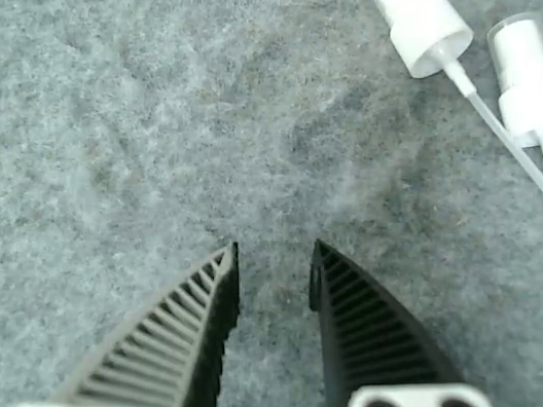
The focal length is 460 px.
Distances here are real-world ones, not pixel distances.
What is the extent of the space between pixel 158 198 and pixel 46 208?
0.04m

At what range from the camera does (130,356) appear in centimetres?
9.3

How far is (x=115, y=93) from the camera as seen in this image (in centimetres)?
16.1

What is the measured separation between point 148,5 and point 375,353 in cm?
14.1

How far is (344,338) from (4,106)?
13.9 centimetres

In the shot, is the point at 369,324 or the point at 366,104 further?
the point at 366,104

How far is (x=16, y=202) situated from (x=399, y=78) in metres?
0.13

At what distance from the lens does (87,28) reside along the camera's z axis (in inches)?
6.62

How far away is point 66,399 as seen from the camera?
81 mm

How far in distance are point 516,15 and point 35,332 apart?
188 millimetres

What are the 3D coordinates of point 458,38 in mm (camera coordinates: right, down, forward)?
(59, -52, 145)

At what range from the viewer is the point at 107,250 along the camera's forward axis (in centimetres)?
14.9

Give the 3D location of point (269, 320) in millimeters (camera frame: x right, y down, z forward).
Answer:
(0, 35, 140)

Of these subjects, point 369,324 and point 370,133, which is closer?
point 369,324

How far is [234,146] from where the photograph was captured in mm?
154

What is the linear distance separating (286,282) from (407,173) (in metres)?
0.05

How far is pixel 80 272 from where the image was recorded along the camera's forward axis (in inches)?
5.83

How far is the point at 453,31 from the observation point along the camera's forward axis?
0.466ft

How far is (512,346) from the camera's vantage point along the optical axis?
133 mm

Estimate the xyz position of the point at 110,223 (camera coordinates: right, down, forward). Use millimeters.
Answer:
(-51, 6, 151)
